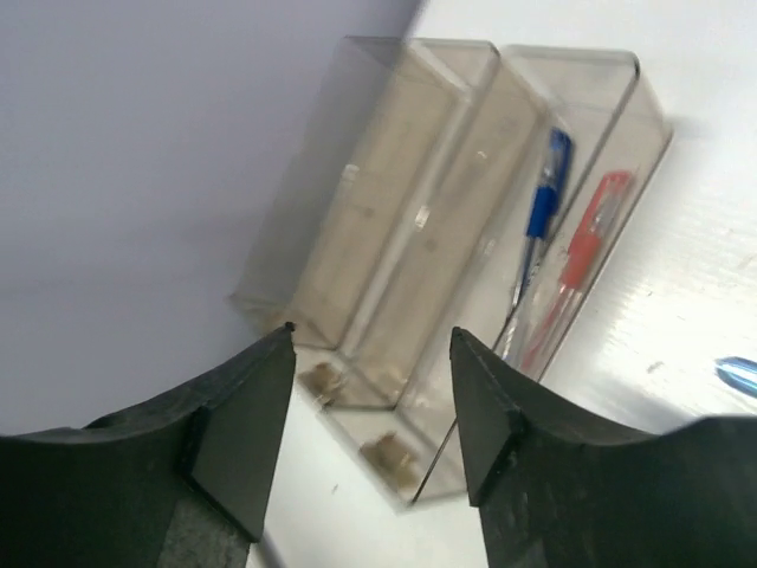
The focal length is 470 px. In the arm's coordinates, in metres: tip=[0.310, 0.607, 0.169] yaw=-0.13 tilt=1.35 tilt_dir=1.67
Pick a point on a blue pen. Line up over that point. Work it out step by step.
Blue pen: at (737, 372)
Spot straight below the gripper: (562, 387)
Error right in the image ≈ 0.074 m
Error up in the image ≈ -0.001 m
Image right, in the arm's axes = (cos(yaw), sin(yaw)) = (cos(-0.13), sin(-0.13)) = (0.992, -0.130)
Image up, in the arm's axes = (-sin(yaw), cos(yaw)) = (0.130, 0.992)
Move = error right · image right + error up · image up = 0.074 · (0.992, -0.130) + (-0.001) · (0.130, 0.992) = (0.073, -0.011) m
Target = tip + move = (0.310, 0.607) + (0.073, -0.011) = (0.383, 0.596) m
Distance to move = √(0.073² + (-0.011)²) = 0.074 m
Lined up before the move (within 0.02 m)? 0.074 ≥ 0.02, so no
